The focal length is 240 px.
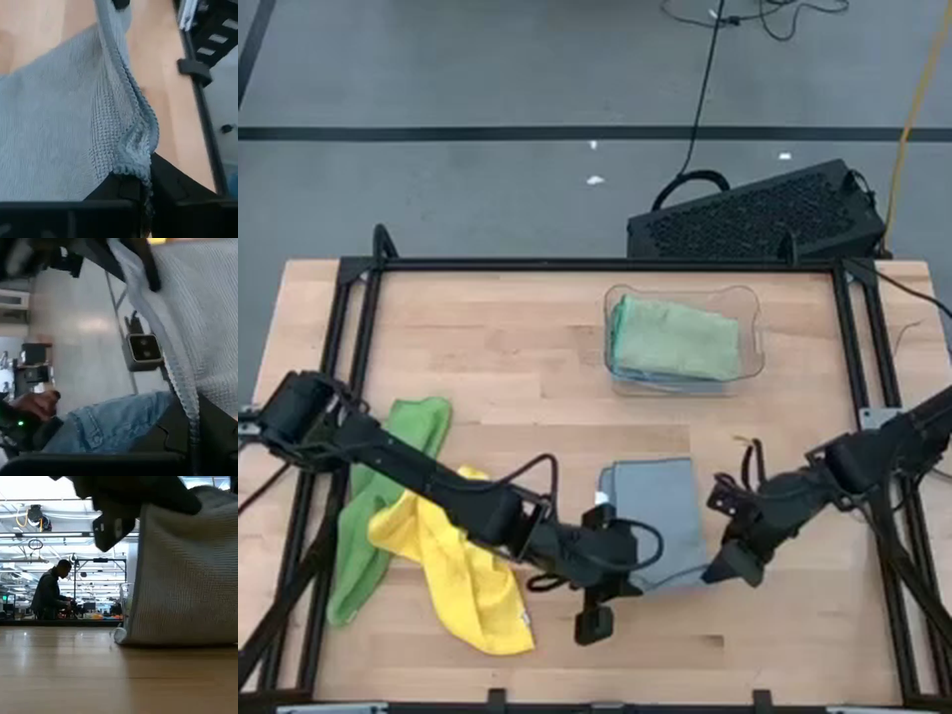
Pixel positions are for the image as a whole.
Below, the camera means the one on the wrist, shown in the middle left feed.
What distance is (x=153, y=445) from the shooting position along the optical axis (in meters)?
0.060

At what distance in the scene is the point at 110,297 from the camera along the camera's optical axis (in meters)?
2.640

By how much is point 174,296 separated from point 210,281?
0.127 feet

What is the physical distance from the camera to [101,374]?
116.88 inches

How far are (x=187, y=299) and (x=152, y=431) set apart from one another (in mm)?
99

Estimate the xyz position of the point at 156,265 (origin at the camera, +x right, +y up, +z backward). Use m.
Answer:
(0.024, 0.058, -0.152)

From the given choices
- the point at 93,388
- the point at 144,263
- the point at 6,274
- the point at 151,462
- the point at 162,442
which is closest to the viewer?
the point at 151,462

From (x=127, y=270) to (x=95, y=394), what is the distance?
10.169 ft

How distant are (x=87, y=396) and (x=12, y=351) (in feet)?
8.416

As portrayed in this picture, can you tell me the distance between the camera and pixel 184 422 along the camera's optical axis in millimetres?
72

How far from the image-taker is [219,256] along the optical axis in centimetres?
16.8

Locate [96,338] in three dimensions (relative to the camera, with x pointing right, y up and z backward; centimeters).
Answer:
(-25.8, 22.8, -307.6)

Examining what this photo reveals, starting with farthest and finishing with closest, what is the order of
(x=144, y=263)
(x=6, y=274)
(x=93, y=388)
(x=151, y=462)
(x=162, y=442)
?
(x=93, y=388)
(x=6, y=274)
(x=144, y=263)
(x=162, y=442)
(x=151, y=462)

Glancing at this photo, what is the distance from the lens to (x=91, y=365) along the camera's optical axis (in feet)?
10.767

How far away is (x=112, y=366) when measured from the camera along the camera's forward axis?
2.644 m

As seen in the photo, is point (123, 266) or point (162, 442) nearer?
point (162, 442)

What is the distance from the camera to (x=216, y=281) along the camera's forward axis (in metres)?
0.161

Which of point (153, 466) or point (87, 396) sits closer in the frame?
point (153, 466)

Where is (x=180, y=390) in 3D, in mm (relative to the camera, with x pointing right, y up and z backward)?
(25, -13, -93)

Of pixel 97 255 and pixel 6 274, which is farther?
pixel 6 274

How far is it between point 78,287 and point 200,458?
385.4 cm

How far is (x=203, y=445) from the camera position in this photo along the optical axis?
0.074 m

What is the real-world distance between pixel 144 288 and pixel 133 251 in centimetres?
2.3
